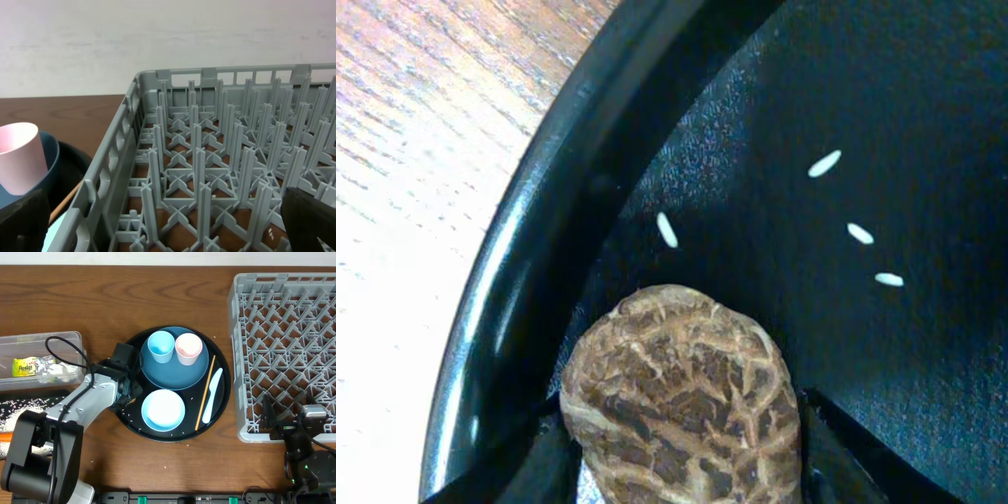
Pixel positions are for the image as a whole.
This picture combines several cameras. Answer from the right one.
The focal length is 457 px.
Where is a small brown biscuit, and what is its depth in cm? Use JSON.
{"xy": [683, 385], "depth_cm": 7.4}
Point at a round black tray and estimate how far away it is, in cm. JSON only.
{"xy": [517, 280], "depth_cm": 7.1}
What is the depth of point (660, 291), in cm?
8.3
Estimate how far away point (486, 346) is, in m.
0.07
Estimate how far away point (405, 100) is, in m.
0.08
